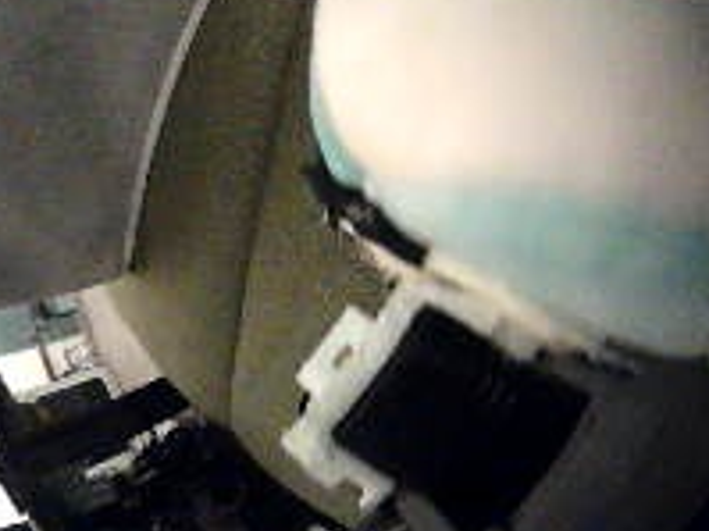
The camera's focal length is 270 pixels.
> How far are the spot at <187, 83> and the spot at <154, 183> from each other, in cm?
approx 8.9 cm
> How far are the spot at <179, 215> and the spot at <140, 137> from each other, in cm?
approx 6.5 cm
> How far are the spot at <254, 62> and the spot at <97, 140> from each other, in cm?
approx 11.6 cm
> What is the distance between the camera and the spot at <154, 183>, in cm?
Looks like 17.7 cm.
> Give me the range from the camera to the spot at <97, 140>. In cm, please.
Estimated at 11.0 cm.
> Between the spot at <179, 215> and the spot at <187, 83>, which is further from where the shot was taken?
The spot at <179, 215> lies farther out.
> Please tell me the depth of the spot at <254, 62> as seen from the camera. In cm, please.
Looks like 11.2 cm.
